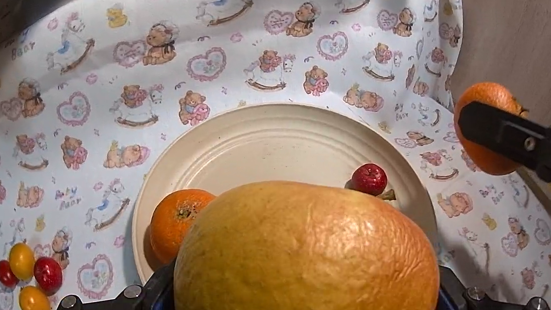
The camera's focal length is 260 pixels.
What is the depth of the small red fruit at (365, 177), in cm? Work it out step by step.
Real size ≈ 2.6 cm
Edges: (353, 173), (387, 184)
Apparent size = √((387 − 353)² + (184 − 173)²) = 36 px
Distance from the camera = focal length × real size ÷ apparent size = 260 × 2.6 ÷ 36 = 18.8 cm
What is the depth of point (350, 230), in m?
0.06
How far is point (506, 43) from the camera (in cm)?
21.7
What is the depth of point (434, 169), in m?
0.23
